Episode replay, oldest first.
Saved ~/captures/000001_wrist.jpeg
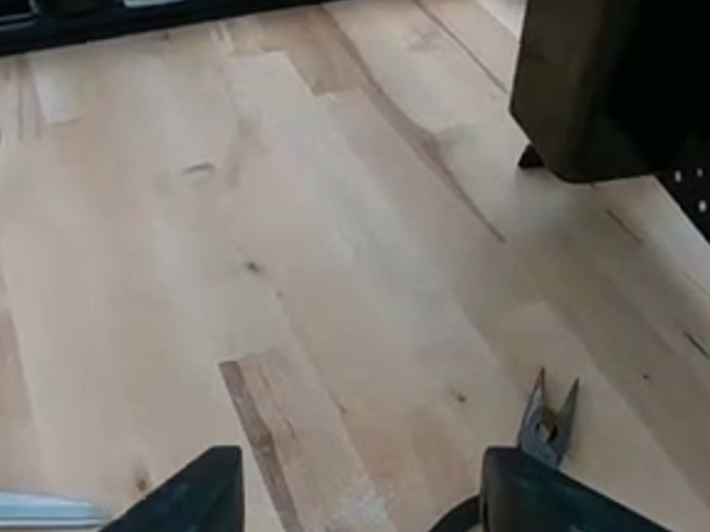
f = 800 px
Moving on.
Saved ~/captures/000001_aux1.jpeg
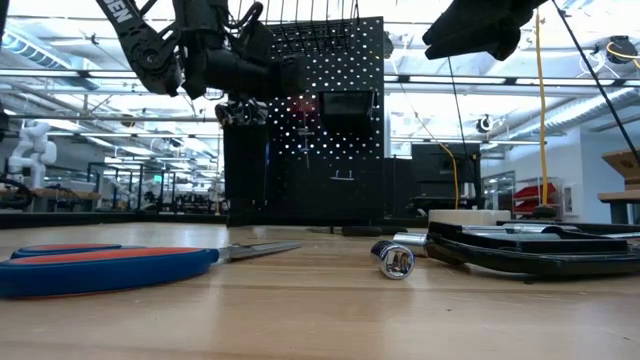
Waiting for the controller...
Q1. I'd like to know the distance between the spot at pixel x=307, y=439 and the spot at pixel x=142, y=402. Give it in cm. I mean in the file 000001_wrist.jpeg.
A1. Close to 8.0 cm.

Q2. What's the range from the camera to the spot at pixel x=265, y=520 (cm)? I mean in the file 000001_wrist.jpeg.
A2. 32.6 cm, roughly.

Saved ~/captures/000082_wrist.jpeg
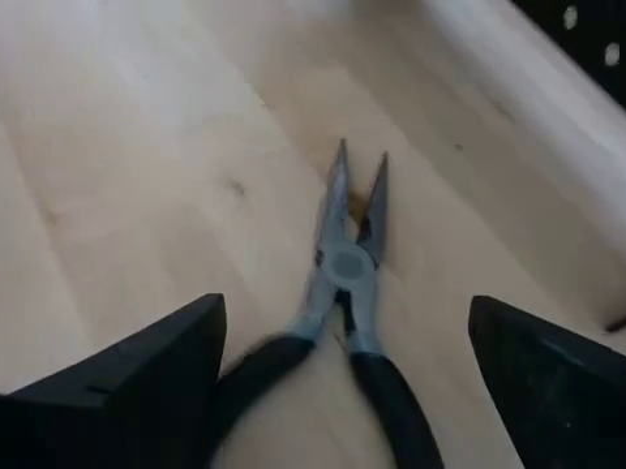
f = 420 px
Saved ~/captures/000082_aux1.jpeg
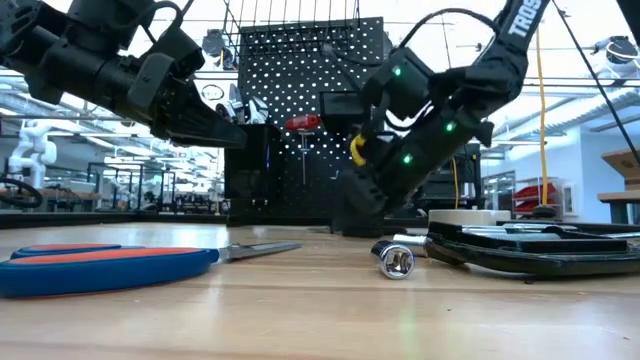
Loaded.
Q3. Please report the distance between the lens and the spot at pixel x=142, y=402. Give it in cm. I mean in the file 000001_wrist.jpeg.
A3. Around 36.4 cm.

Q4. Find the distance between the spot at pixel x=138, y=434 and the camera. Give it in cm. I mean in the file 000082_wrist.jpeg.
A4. Somewhere near 6.3 cm.

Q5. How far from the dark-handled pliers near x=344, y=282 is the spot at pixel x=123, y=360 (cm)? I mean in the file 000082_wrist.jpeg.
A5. Roughly 6.8 cm.

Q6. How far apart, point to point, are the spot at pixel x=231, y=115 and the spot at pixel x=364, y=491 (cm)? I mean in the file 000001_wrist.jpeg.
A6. I'd say 29.3 cm.

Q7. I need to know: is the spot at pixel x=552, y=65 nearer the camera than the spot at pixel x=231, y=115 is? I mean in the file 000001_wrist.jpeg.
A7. Yes

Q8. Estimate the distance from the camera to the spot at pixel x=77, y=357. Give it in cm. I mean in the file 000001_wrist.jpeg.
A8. Depth: 38.1 cm.

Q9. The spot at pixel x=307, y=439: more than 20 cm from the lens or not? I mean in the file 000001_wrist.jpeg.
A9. Yes

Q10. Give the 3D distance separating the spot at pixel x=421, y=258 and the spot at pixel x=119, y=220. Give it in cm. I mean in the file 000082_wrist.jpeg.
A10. Close to 9.8 cm.

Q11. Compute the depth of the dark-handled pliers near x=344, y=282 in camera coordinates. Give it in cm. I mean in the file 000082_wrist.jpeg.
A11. Roughly 12.2 cm from the viewpoint.

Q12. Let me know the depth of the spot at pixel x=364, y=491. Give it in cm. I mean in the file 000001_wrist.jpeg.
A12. Close to 34.1 cm.

